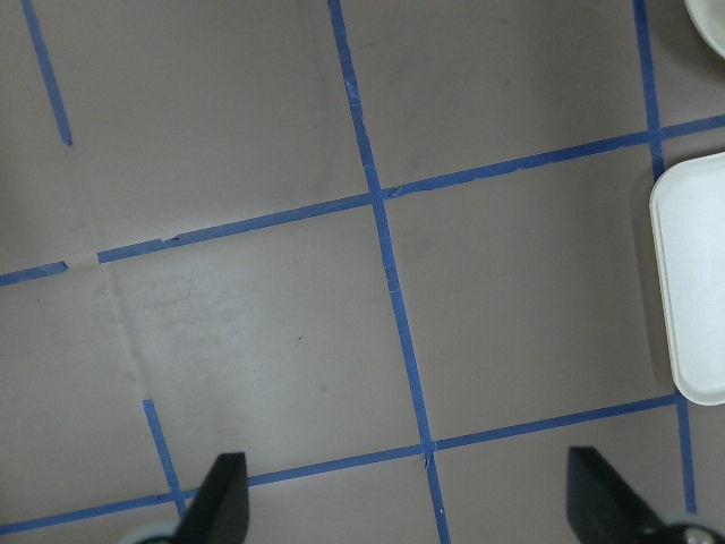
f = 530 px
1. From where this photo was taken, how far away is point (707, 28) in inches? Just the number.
15.9
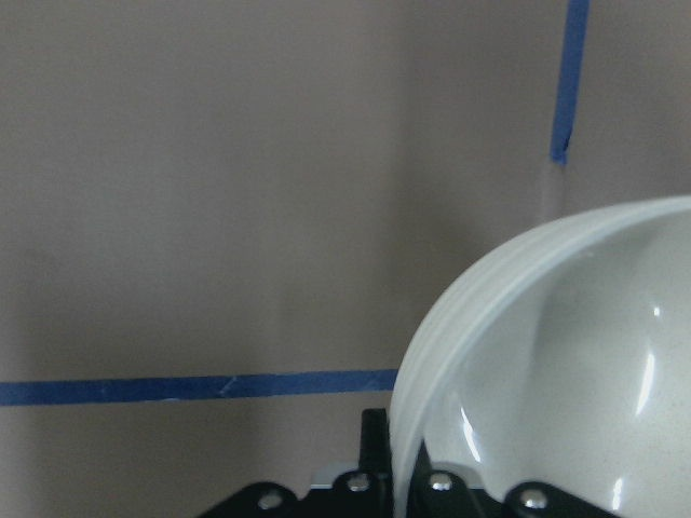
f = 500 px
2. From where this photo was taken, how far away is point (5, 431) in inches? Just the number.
7.7
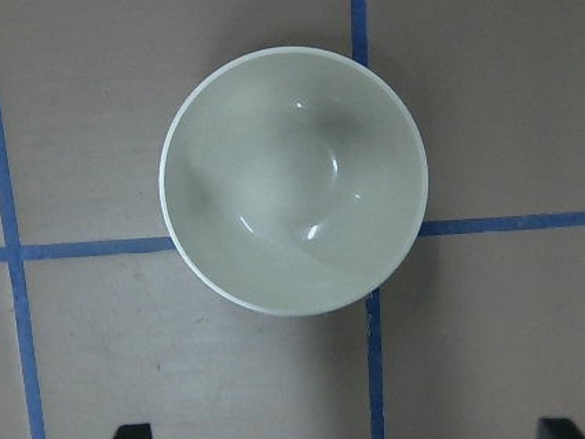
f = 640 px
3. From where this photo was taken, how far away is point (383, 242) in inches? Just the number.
15.1
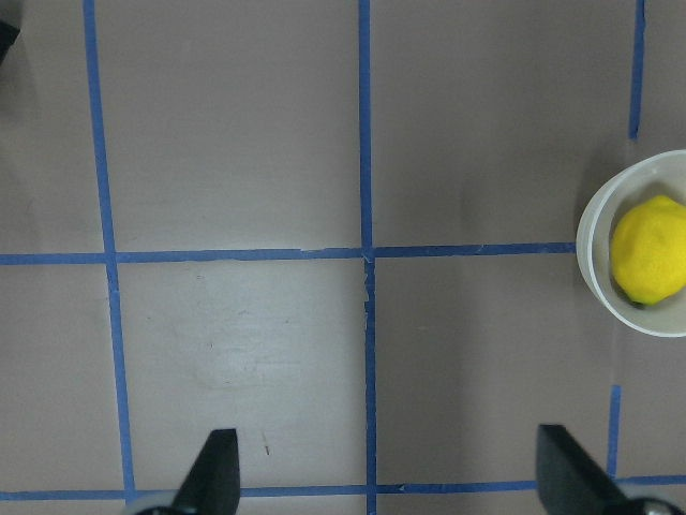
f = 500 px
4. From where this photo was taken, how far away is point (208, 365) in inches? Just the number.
18.8
